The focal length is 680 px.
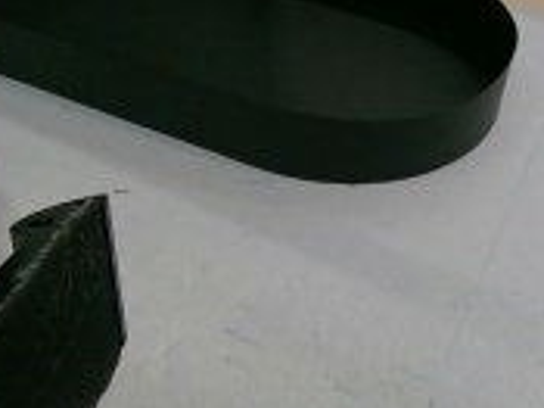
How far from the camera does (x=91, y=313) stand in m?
0.100

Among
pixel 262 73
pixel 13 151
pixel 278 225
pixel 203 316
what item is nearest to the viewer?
pixel 203 316

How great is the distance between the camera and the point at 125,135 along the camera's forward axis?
282 mm

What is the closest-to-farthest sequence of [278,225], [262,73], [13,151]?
[278,225]
[13,151]
[262,73]

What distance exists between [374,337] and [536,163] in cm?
11.8

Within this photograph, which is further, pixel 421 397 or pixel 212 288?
pixel 212 288

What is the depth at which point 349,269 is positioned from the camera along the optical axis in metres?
0.229

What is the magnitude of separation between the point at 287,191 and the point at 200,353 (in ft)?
0.262

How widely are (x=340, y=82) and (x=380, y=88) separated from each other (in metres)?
0.019

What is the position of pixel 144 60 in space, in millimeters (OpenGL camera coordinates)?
(-58, 65, -325)

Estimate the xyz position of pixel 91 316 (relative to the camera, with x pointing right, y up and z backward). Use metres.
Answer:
(-0.026, -0.017, -0.100)

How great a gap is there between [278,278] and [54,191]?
0.303ft

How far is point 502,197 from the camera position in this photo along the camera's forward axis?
25.8 cm

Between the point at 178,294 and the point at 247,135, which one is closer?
the point at 178,294

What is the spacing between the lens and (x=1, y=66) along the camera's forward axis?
12.13 inches

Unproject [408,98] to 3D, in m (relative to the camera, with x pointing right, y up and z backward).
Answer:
(0.062, 0.047, -0.307)

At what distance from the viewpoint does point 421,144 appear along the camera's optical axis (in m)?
0.255

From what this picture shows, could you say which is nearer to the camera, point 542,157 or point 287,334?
point 287,334

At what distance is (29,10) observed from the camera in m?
0.357

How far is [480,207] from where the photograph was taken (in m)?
0.254

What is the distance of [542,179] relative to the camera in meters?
0.267

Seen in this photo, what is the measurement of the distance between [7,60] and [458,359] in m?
0.226

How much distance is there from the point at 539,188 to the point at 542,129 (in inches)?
1.64
